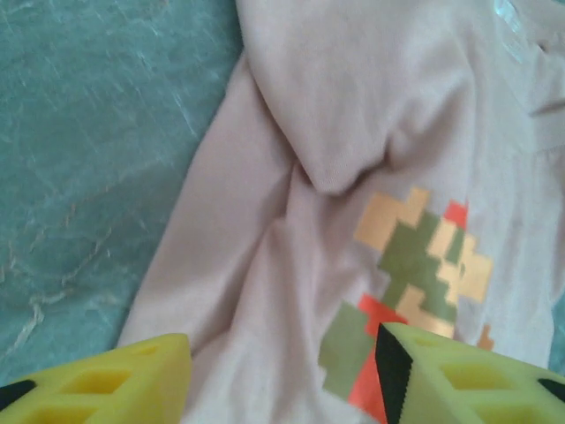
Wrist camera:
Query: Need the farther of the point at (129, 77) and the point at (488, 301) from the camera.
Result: The point at (488, 301).
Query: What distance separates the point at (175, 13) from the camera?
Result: 140 mm.
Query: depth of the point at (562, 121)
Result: 242 mm.
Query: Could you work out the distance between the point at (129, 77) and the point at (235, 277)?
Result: 90 mm.
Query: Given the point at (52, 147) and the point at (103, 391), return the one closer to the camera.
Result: The point at (103, 391).
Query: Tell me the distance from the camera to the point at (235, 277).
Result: 146 mm.
